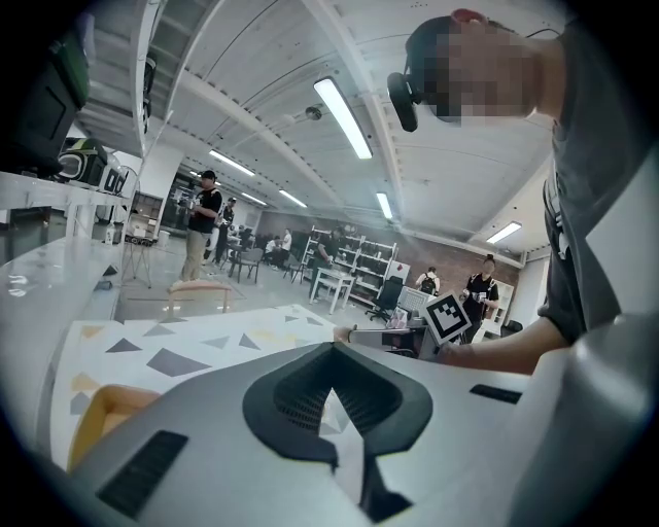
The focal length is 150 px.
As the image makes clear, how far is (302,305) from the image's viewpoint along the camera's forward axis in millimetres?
2894

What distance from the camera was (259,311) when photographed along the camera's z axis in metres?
0.559

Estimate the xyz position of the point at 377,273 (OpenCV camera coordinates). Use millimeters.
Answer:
(1384, 316, 4267)

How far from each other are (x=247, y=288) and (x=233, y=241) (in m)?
2.426

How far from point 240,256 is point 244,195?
9.786 feet

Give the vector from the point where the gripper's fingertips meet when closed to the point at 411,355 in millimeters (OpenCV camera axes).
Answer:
(121, 93, 93)

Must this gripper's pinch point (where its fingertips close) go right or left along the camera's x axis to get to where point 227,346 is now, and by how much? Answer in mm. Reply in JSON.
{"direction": "left", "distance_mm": 262}

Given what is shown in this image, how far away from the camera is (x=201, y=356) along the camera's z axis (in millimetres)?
250

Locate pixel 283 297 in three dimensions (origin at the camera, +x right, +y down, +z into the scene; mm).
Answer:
(-887, 708, 2940)

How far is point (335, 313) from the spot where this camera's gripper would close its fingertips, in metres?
3.090

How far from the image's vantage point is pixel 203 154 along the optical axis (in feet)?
9.724

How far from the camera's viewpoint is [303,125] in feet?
6.288

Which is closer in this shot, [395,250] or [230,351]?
[230,351]

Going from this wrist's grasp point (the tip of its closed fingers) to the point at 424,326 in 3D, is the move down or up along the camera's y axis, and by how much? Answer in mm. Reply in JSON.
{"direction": "down", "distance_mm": 41}

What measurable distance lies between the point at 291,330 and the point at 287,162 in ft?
12.213

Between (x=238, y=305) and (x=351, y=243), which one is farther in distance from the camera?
(x=351, y=243)

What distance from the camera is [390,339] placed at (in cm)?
21.5

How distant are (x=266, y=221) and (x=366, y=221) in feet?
11.802

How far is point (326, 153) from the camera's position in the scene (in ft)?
8.414

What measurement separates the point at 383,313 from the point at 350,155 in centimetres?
345.4

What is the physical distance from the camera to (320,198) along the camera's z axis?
4.774 metres

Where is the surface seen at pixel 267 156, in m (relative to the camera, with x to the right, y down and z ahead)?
(-1.420, -2.440, 3.031)

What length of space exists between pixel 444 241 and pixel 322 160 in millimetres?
3627

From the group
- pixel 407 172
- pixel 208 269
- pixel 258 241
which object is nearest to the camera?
pixel 407 172

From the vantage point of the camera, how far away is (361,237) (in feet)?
14.891

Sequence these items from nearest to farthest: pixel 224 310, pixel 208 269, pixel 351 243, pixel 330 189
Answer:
pixel 224 310 < pixel 208 269 < pixel 330 189 < pixel 351 243

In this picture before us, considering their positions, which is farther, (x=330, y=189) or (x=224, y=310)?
(x=330, y=189)
